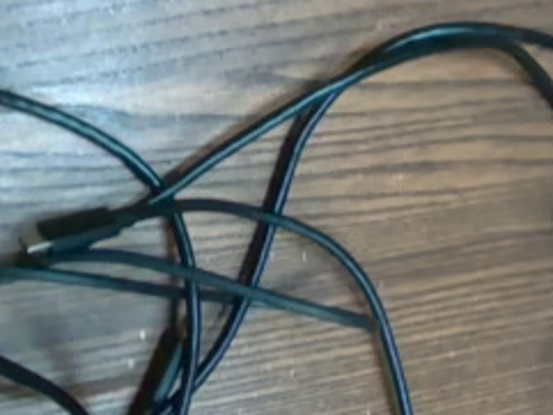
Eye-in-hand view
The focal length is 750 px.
- direct distance the crossing at (x=166, y=205)–pixel (x=145, y=145) (meters): 0.021
- direct distance pixel (x=21, y=124)–pixel (x=118, y=301) (meters): 0.066
- direct distance pixel (x=187, y=331)–pixel (x=301, y=168) (meters): 0.071
- direct distance pixel (x=299, y=74)–pixel (x=143, y=248) (meters): 0.082
- camera-to-pixel (x=21, y=124) distance (meters): 0.226
- pixel (x=145, y=145) distance from viewpoint (meters): 0.244
- depth to the crossing at (x=166, y=205) (meters): 0.245
